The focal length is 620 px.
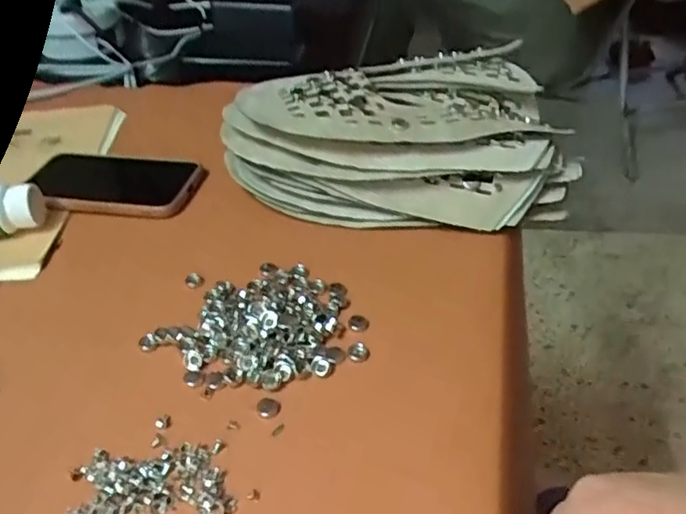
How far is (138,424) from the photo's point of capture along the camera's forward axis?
0.345m

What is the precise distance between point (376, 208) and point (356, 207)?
0.016 meters

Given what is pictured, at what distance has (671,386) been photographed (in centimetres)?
136.0

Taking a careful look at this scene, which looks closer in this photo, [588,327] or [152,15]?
[152,15]

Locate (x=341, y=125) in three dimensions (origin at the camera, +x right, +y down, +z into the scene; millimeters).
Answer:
(-1, -99, 469)

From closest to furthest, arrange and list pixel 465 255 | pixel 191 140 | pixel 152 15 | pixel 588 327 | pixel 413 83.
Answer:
pixel 465 255
pixel 413 83
pixel 191 140
pixel 152 15
pixel 588 327

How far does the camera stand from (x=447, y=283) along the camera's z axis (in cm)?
47.1

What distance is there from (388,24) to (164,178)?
0.746 meters

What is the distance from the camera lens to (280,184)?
1.582 ft

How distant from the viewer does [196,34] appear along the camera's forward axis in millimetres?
987

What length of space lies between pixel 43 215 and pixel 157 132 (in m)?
0.298

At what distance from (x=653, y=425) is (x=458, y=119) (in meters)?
1.024

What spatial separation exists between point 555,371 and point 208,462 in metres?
1.321

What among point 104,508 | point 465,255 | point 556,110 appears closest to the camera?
point 104,508

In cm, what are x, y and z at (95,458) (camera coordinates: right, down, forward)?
(-12.9, 10.5, 32.6)

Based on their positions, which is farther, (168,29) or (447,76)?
(168,29)

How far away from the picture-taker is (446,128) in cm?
46.8

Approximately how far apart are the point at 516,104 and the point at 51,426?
45.3 cm

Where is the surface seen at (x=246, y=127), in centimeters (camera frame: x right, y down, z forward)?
(-7.4, -9.9, 47.9)

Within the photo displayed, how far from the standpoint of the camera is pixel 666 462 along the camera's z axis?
1208mm

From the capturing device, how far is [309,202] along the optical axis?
18.83 inches

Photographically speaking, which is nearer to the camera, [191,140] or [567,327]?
[191,140]

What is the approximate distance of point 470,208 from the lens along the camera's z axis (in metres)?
0.453
